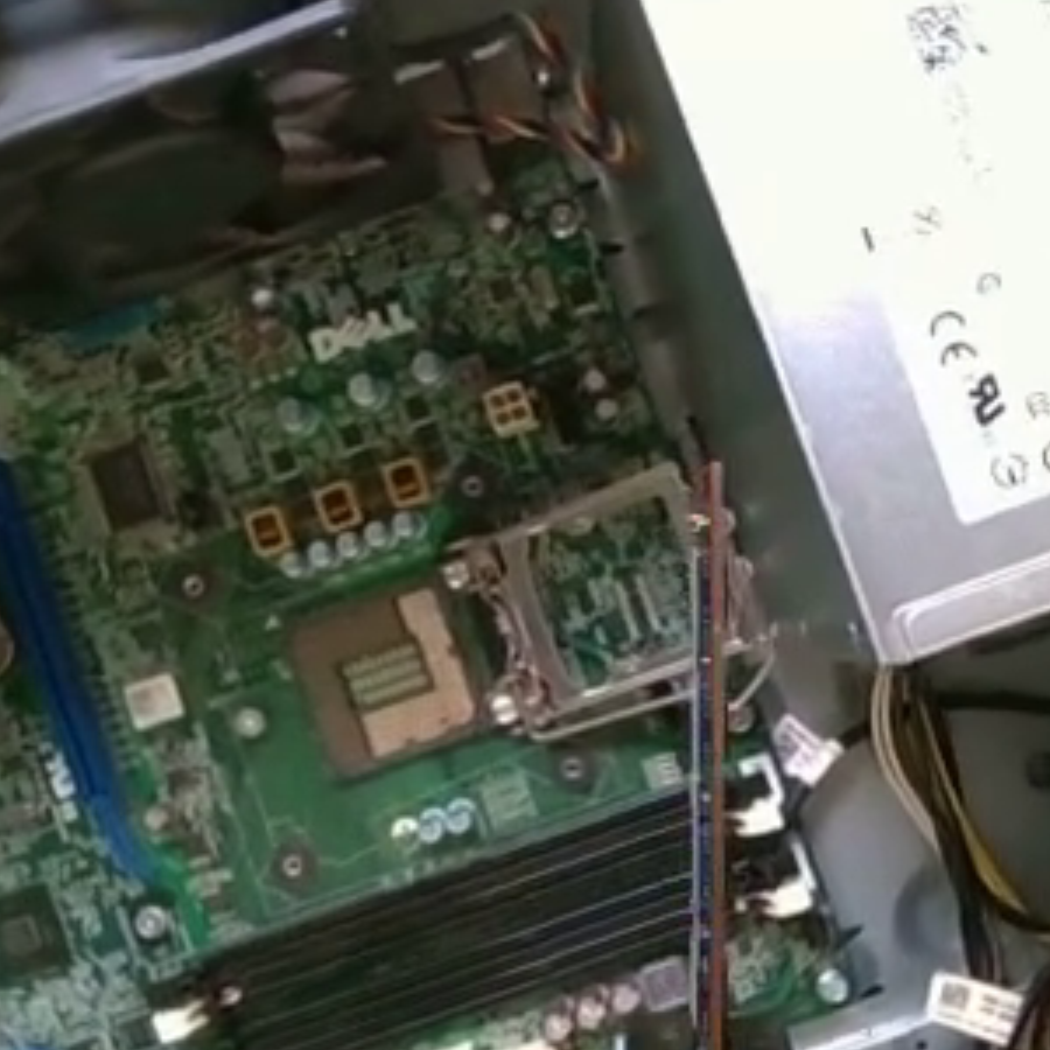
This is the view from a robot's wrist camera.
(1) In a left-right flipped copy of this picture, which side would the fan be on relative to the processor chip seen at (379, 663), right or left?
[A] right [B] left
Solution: [A] right
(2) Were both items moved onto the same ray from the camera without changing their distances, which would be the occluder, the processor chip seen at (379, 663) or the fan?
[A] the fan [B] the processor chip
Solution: [A] the fan
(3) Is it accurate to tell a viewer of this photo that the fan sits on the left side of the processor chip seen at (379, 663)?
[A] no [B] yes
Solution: [B] yes
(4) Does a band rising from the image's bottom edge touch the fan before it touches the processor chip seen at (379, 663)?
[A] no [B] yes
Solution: [A] no
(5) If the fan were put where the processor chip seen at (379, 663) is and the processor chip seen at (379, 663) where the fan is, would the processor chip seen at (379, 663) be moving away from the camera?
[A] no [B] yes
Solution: [A] no
